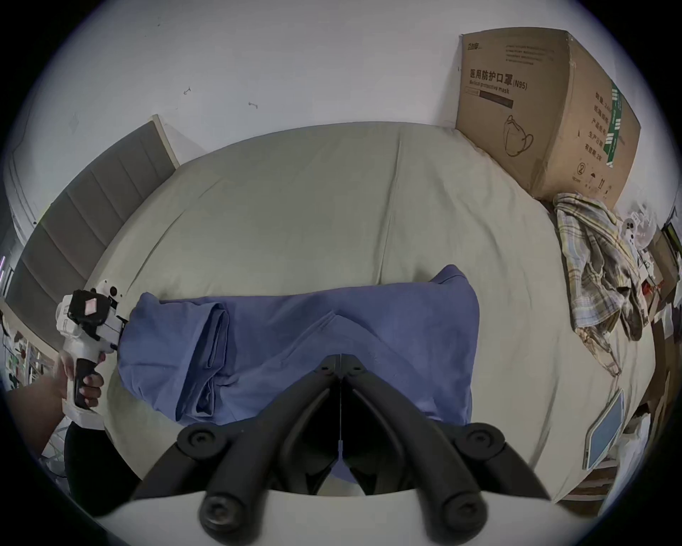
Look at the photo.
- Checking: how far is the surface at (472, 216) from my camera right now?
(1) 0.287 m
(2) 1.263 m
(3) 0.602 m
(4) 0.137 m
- 1
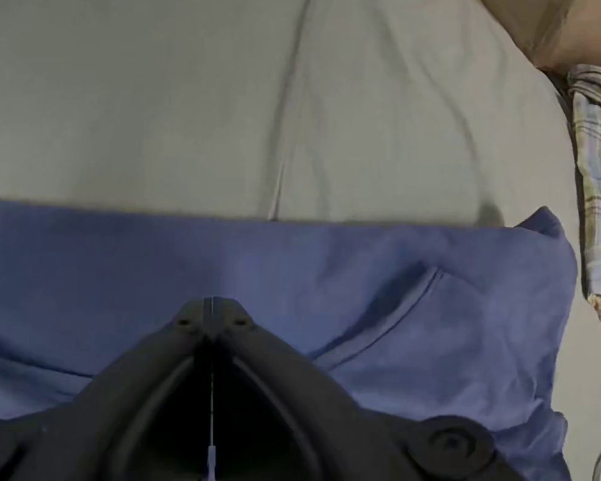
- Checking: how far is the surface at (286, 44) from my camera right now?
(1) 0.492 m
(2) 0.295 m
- 2
